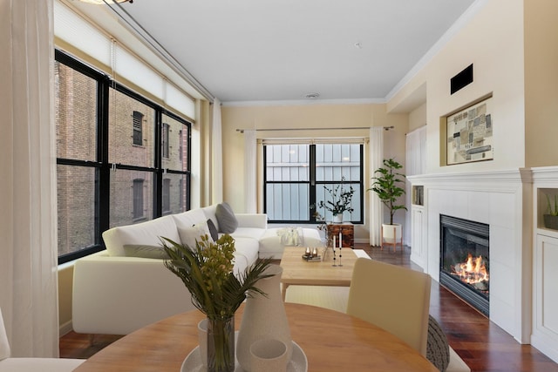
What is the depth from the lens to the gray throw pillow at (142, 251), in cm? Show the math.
Edge pixels: (123, 251), (167, 255)
True span parallel to the image plane ≈ 32.7 cm
Span in pixels = √((167 − 123)² + (255 − 251)²) = 44 px
Focal length ≈ 290 px
Distance from the camera = focal length × true span ÷ span in pixels = 290 × 32.7 ÷ 44 = 215.5 cm
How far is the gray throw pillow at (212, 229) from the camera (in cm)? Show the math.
Edge pixels: (209, 218), (216, 240)
True span parallel to the image plane ≈ 29.3 cm
Span in pixels = √((216 − 209)² + (240 − 218)²) = 23 px
Distance from the camera = focal length × true span ÷ span in pixels = 290 × 29.3 ÷ 23 = 369.4 cm
